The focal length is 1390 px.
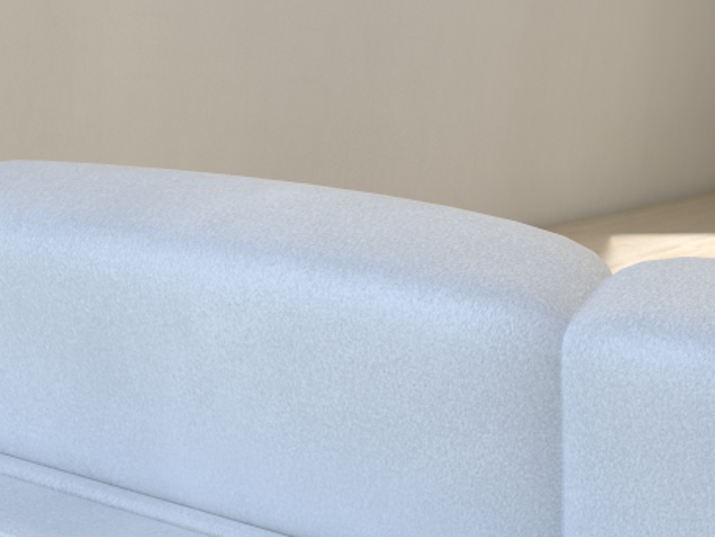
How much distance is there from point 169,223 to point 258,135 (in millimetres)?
3925

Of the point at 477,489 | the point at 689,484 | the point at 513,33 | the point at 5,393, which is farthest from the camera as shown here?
the point at 513,33

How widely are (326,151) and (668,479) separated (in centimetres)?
455

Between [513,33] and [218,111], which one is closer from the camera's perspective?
[218,111]

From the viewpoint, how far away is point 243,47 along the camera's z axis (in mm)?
4857

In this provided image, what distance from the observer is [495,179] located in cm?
686

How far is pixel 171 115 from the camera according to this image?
4568 millimetres

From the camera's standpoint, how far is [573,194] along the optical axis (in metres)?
7.84

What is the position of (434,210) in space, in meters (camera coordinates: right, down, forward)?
(0.06, -0.05, 1.10)

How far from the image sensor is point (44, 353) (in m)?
1.21

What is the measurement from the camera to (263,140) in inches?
199

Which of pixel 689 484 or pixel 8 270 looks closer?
pixel 689 484

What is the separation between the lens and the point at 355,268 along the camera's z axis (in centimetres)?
103

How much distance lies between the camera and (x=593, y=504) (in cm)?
99

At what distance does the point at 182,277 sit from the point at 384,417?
19 cm

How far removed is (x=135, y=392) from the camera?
46.1 inches

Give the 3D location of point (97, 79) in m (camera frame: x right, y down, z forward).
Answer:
(-0.77, -0.56, 4.24)

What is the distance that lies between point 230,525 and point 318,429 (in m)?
0.14

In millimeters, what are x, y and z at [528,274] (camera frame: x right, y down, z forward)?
(123, 5, 997)

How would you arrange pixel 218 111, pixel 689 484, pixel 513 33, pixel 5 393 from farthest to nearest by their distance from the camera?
pixel 513 33
pixel 218 111
pixel 5 393
pixel 689 484

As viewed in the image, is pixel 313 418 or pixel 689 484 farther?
pixel 313 418

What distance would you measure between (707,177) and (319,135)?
18.2 ft

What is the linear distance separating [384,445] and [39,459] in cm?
38
